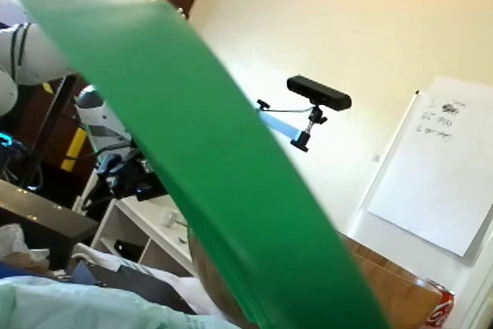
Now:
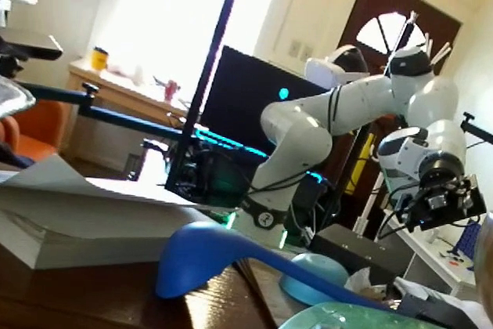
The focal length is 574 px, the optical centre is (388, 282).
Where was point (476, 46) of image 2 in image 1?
[214, 18]
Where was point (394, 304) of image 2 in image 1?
[62, 276]
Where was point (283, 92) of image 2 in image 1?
out of view
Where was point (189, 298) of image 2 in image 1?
out of view
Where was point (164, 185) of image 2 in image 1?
out of view
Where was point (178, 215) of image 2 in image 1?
out of view
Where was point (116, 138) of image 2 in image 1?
out of view
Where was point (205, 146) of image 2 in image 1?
out of view
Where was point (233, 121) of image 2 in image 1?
out of view
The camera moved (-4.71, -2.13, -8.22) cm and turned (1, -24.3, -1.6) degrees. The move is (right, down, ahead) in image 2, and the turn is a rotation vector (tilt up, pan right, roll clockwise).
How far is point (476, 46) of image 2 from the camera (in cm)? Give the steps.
Match in image 1: (214, 18)
Lens distortion: small
With the camera's turn undone = (214, 18) rotated by (-1, 24.3, 1.6) degrees = (470, 37)
Disparity in y = 37 - 46 = -9 px, too small to triangulate
Estimated depth ≈ 384.3 cm
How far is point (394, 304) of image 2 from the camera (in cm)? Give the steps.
Match in image 1: (62, 276)
Lens distortion: small
With the camera's turn undone = (62, 276) rotated by (-1, 24.3, 1.6) degrees = (335, 281)
Disparity in x = 335 - 394 = -59 px
Pixels from centre = 335 - 388 = -53 px
Depth = (focal length × move right - pixels from centre × move ahead) / disparity = (574 × (-4.71) - (-53) × (-8.22)) / (-59) = (-2703.54 - 435.66) / (-59) = -3139.2 / (-59) = 53.2 cm
